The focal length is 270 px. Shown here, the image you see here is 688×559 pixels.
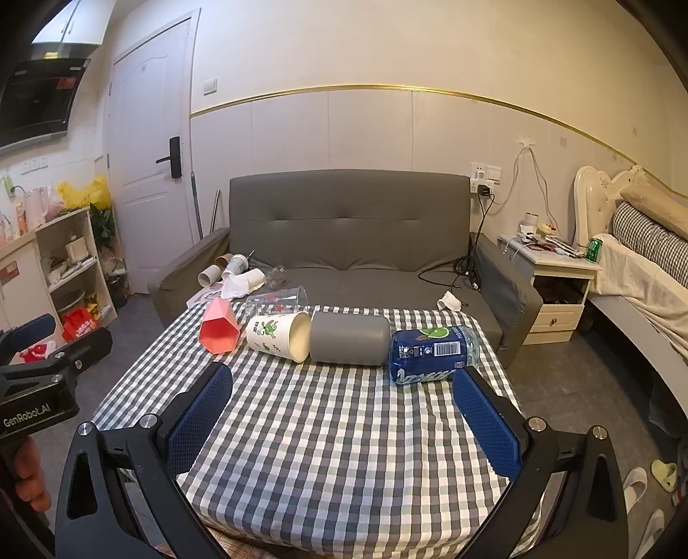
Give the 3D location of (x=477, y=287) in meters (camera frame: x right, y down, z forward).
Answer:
(0.554, -0.006, 1.000)

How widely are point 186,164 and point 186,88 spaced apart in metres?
0.50

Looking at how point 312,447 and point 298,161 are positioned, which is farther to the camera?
point 298,161

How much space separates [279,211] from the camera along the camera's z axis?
3.902ft

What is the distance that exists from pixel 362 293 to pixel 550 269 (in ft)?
2.73

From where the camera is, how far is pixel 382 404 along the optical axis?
0.30 m

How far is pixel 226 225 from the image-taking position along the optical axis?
4.471ft

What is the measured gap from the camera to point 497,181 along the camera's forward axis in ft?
3.60

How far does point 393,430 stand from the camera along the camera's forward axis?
264 millimetres

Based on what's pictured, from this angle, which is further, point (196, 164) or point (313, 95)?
point (196, 164)

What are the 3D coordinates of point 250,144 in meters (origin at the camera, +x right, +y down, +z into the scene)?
(-0.480, -0.742, 1.159)

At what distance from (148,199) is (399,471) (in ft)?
6.29

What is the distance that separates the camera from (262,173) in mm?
1223

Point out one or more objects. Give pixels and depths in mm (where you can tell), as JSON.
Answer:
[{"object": "grey cup", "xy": [349, 338], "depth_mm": 339}, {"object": "clear printed cup", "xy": [277, 299]}, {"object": "white paper cup", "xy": [280, 336], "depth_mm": 344}, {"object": "nightstand", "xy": [555, 275], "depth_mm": 894}, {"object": "blue-labelled clear cup", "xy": [432, 354]}, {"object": "pink faceted cup", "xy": [218, 329], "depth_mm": 389}]

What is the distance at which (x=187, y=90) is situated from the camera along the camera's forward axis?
3.309 feet

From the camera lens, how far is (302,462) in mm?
229

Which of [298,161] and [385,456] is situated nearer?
[385,456]

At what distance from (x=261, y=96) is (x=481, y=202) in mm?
1219
